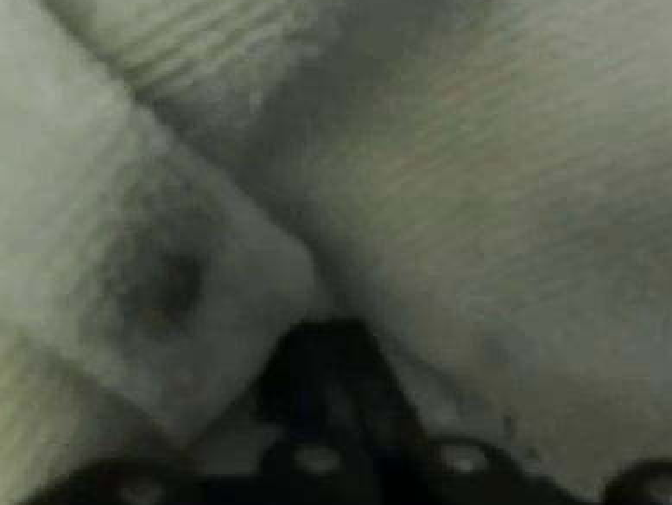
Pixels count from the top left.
**Question:** Can you tell how far the cloth at x=588, y=187 is from the camera? A rough figure will do.
**Answer:** 17 cm

**Question:** the depth at the spot at pixel x=247, y=33? A rough figure will do.
**Answer:** 15 cm

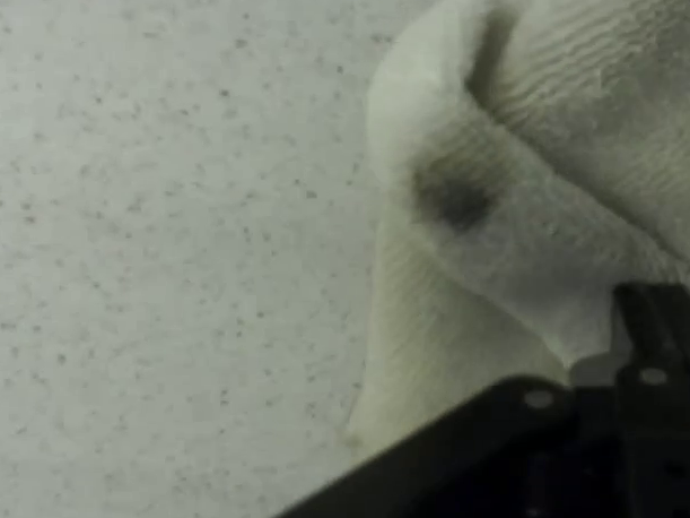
**Question:** Can you tell how far the spot at pixel x=398, y=41 is from the camera? A rough figure will do.
**Answer:** 17 cm

**Question:** the depth at the spot at pixel x=442, y=44? A rough figure will do.
**Answer:** 15 cm

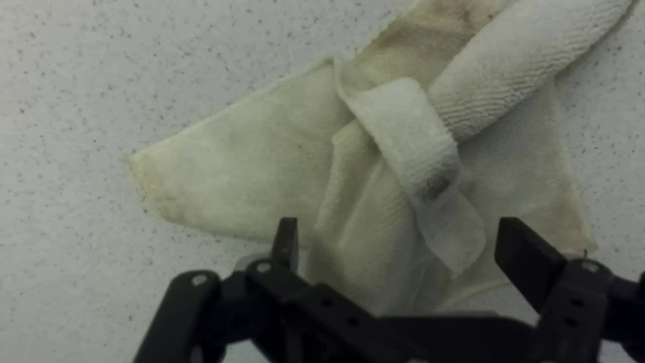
**Question:** Can you tell how far the cloth at x=252, y=156 is from the camera? A rough figure will do.
**Answer:** 19 cm

**Question:** the depth at the spot at pixel x=495, y=233? A rough figure will do.
**Answer:** 20 cm

